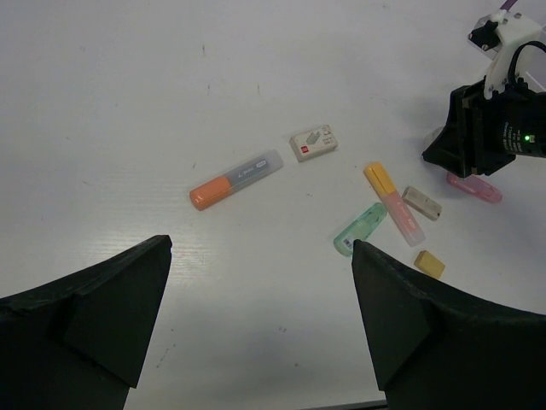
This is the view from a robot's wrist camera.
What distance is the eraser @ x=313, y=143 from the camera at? 416 millimetres.
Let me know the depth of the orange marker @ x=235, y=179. 385 millimetres.
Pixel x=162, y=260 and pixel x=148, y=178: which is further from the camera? Pixel x=148, y=178.
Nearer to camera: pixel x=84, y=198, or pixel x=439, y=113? Pixel x=84, y=198.
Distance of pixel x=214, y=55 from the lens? 432 millimetres.
